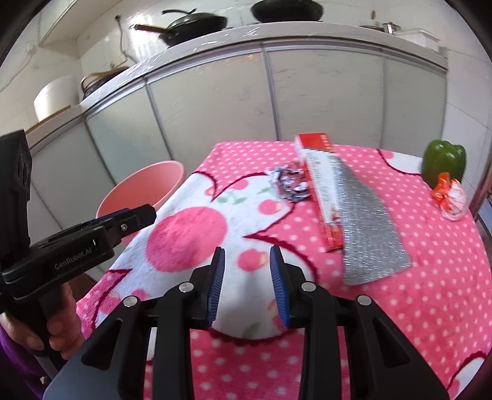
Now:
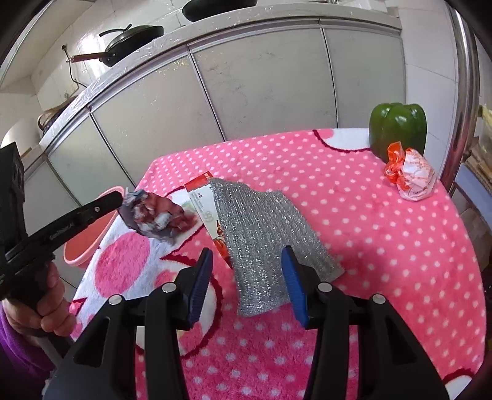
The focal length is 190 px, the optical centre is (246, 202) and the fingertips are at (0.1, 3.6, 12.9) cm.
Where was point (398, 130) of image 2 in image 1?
[446, 163]
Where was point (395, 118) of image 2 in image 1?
[446, 154]
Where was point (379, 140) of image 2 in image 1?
[430, 169]
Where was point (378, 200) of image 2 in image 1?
[428, 215]
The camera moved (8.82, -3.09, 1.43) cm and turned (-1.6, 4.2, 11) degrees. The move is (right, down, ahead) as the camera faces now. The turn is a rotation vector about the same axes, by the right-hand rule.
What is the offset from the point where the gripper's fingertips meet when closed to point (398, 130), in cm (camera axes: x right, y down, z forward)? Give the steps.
Same point in image 1: (446, 163)
Lens distortion: too large to triangulate
Depth by eye ≈ 15.1 cm
Right of the camera ≈ 17.1 cm
Down from the camera ≈ -8.2 cm
Offset = (right, down, depth) - fingertips = (17.1, -8.2, 15.1) - (0.1, 3.6, 12.9) = (17.0, -11.8, 2.2) cm
Would the fingertips close on that exact spot? no
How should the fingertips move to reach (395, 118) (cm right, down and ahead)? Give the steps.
Same point in image 1: (446, 154)
Lens distortion: too large to triangulate
Depth by eye ≈ 14.9 cm
Right of the camera ≈ 17.0 cm
Down from the camera ≈ -9.6 cm
Offset = (right, down, depth) - fingertips = (17.0, -9.6, 14.9) - (0.1, 3.6, 12.9) = (16.9, -13.2, 2.0) cm
Would the fingertips close on that exact spot? no
